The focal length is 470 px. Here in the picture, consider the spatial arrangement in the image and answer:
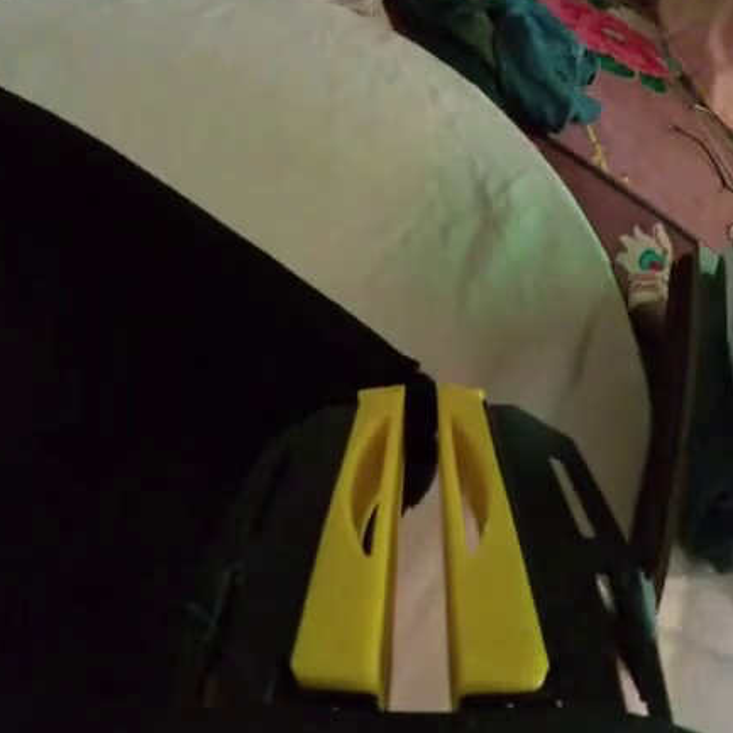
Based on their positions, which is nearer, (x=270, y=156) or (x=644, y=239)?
(x=270, y=156)

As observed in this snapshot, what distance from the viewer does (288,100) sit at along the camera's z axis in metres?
0.405

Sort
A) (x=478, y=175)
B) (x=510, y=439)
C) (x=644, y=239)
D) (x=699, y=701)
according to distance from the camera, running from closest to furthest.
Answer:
(x=510, y=439)
(x=699, y=701)
(x=478, y=175)
(x=644, y=239)

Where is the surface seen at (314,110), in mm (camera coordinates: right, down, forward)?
(-52, -236, 405)

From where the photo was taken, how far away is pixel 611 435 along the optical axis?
1.064ft

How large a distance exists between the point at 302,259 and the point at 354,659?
30.0 centimetres

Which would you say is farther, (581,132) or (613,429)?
(581,132)

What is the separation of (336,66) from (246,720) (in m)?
0.534

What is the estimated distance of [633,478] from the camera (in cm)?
31.3

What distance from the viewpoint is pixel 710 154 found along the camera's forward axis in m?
0.765

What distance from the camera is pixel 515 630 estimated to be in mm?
60

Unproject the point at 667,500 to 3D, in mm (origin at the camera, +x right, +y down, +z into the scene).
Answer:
(201, 88, 267)

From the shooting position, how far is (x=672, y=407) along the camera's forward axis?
316 millimetres

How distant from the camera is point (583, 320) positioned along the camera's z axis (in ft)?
1.196

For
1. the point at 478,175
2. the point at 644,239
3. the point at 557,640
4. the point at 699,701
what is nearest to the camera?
the point at 557,640

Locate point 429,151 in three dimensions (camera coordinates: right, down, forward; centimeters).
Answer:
(5.5, -20.0, 41.2)

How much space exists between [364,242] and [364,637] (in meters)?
0.316

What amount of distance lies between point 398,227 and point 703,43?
1.246 meters

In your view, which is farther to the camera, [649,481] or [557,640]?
[649,481]

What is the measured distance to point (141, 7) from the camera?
442 mm

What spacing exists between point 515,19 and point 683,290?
1.363 feet

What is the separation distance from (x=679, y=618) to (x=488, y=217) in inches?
13.40

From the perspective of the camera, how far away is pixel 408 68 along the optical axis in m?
0.471
